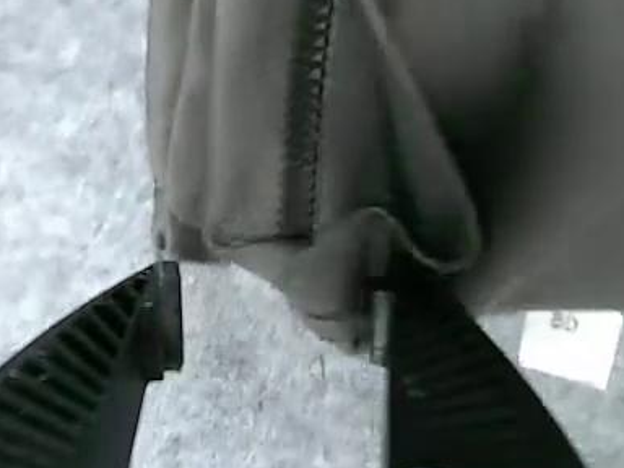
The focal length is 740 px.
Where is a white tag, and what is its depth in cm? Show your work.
Position in the image: (566, 343)
Opposite edges: (522, 331), (614, 352)
Size in the image = √((614 - 522)² + (352 - 331)²) = 94 px
True size ≈ 2.1 cm
Depth = focal length × true size / size in the image = 740 × 2.1 / 94 = 16.5 cm
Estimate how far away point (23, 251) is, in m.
0.142
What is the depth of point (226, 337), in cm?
15.5
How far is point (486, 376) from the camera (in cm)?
9.6
